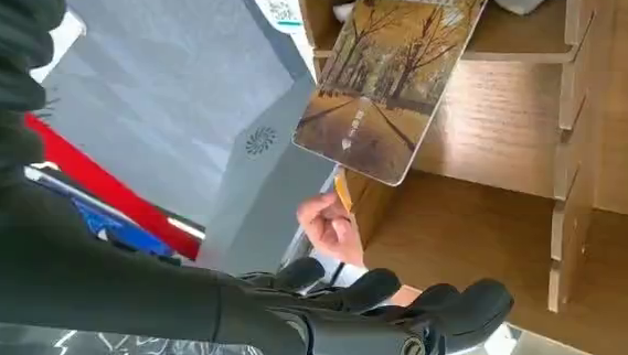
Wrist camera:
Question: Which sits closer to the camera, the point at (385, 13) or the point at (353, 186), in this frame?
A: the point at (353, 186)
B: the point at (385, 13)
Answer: B: the point at (385, 13)

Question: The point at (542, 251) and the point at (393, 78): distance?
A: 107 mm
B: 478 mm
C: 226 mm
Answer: A: 107 mm

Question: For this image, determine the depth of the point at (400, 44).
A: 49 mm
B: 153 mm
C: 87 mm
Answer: B: 153 mm

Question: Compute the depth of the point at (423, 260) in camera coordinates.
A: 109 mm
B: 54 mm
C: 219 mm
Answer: C: 219 mm

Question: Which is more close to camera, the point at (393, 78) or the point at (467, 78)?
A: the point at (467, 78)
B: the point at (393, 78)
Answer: B: the point at (393, 78)

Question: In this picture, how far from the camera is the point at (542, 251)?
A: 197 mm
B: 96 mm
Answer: A: 197 mm

